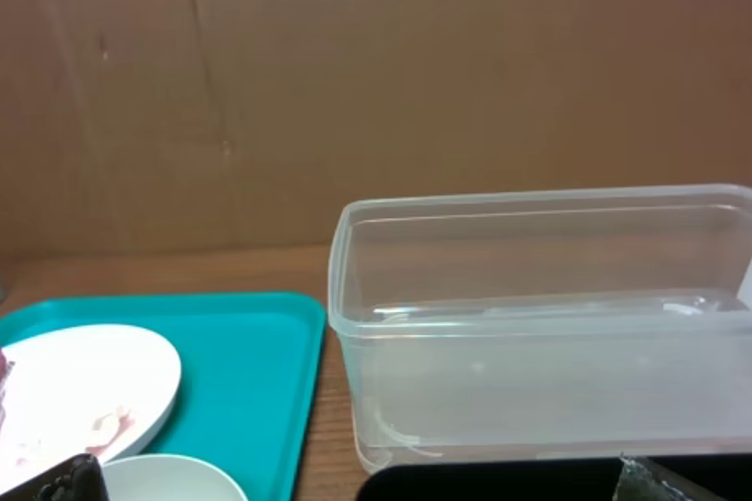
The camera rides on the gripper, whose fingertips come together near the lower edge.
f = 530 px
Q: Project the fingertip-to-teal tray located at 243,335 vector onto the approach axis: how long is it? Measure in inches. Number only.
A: 13.0
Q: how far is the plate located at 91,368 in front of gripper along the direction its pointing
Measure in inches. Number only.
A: 11.0
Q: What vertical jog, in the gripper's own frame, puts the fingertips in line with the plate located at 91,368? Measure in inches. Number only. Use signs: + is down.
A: 6.2
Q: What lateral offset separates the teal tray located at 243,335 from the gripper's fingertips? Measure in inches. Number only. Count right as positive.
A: -4.0
